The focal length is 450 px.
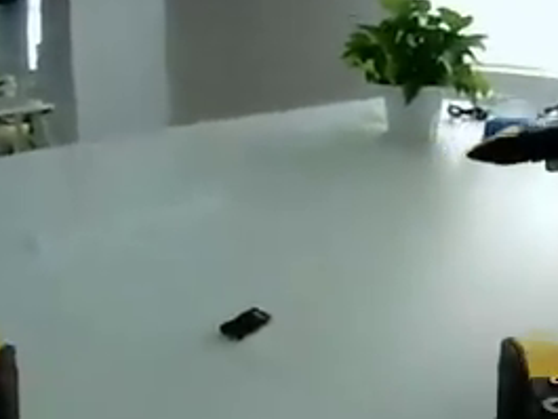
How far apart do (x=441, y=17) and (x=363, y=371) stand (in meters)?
0.939

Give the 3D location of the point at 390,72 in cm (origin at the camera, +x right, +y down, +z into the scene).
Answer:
(26.4, -31.0, 98.0)

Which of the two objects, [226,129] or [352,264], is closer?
[352,264]

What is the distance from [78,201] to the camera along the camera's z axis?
2.055ft

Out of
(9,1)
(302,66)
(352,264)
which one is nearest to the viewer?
(352,264)

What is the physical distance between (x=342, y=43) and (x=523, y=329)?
266.4 cm

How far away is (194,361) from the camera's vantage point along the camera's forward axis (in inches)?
12.12

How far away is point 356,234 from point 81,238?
0.329m

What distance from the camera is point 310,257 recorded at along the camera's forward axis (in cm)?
46.9

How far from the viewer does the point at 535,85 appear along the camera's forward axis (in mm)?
1819

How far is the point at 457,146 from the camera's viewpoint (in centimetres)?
95.4

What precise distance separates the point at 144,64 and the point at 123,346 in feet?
9.525

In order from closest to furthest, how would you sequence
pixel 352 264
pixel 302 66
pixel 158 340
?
pixel 158 340, pixel 352 264, pixel 302 66

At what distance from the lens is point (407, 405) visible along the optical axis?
0.262 metres

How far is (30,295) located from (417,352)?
0.341 m

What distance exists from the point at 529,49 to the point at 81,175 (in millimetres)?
2169

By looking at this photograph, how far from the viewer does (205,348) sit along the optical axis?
323mm

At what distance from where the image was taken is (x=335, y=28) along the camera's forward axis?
270.5 cm

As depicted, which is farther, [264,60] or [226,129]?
[264,60]

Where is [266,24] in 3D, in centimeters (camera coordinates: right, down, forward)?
(-8.2, -135.4, 308.0)

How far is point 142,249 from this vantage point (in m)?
0.481

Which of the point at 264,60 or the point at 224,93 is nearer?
the point at 264,60

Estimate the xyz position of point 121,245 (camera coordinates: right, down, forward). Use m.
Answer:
(-0.179, 0.045, 0.489)
